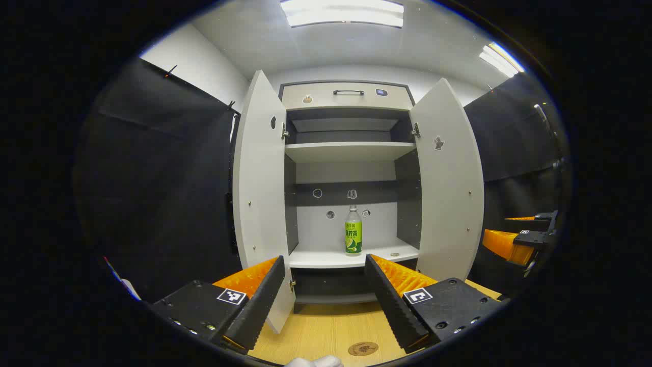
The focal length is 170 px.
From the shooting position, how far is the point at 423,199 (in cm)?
46.9

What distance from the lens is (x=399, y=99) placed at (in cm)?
50.4

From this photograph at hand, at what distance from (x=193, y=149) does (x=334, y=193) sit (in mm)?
848

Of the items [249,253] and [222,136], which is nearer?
[249,253]

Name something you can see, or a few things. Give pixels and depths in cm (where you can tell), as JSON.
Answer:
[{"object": "wooden tabletop", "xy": [316, 331]}, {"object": "round coaster", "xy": [363, 349]}, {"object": "white cabinet", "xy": [346, 96], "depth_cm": 51.2}]

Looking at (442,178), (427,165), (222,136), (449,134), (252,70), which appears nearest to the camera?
(449,134)

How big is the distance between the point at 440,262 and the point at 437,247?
0.056 m

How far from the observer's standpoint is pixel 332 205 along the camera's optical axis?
0.724 metres

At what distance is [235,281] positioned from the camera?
88 mm

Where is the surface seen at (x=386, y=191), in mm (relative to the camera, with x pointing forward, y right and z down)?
(727, 290, 33)

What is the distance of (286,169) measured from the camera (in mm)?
564

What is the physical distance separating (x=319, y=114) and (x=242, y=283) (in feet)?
2.030

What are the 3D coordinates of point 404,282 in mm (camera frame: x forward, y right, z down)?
(87, 57, 79)

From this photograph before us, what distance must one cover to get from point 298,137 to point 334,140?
179 millimetres

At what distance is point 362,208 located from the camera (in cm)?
72.3

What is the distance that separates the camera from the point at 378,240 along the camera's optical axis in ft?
2.345

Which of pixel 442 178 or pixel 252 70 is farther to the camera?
pixel 252 70

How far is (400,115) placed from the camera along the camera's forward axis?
1.815 ft
